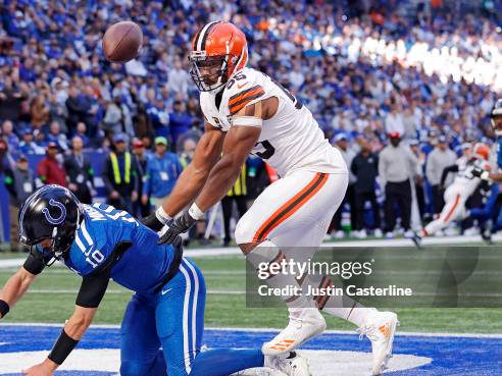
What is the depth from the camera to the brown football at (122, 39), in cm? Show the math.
Edge pixels: (123, 20), (122, 63)
Actual span across the line of sight ≈ 29.3 cm
Span in pixels = √((123 − 122)² + (63 − 20)²) = 43 px
Focal length ≈ 1280 px
Distance from the camera = focal length × actual span / span in pixels = 1280 × 29.3 / 43 = 872.2 cm
